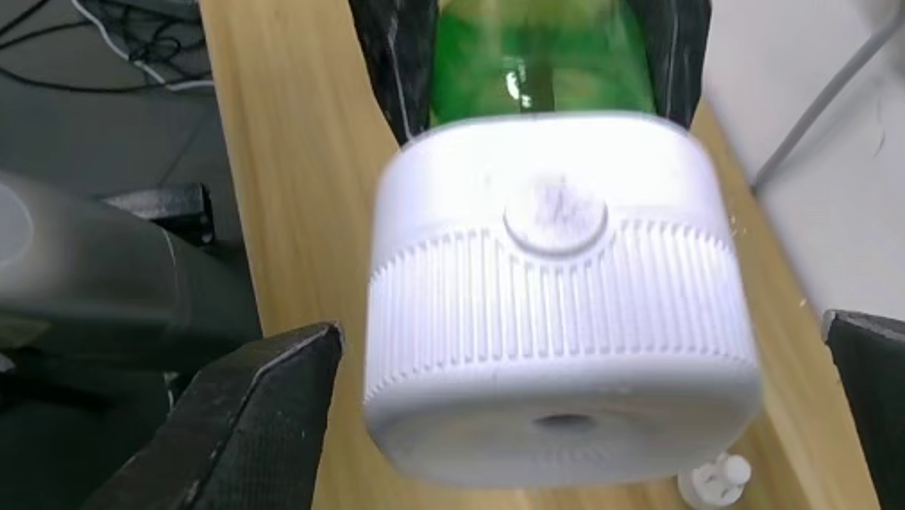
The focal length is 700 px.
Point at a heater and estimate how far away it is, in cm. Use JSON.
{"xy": [557, 306], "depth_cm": 8.4}
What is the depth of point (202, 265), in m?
0.481
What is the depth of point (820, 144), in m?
0.399
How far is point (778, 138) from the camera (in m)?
0.427
